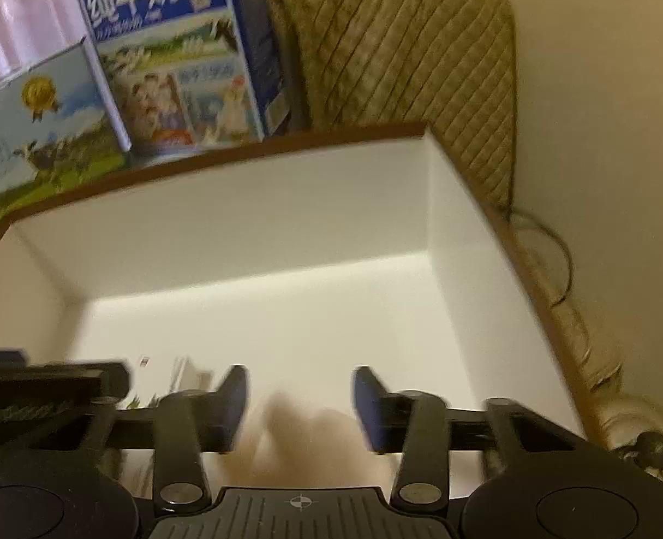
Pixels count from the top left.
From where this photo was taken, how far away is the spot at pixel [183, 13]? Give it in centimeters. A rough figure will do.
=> The camera is 38 centimeters from the spot at pixel [183, 13].
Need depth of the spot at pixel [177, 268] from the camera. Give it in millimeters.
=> 320 millimeters.
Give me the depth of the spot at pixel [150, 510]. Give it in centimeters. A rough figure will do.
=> Its depth is about 5 centimeters.
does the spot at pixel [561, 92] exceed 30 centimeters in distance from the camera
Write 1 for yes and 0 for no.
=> 1
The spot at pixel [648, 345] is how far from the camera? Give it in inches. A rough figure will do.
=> The depth is 21 inches.
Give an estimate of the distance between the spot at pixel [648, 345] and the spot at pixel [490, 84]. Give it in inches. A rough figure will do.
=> Estimated: 21 inches.
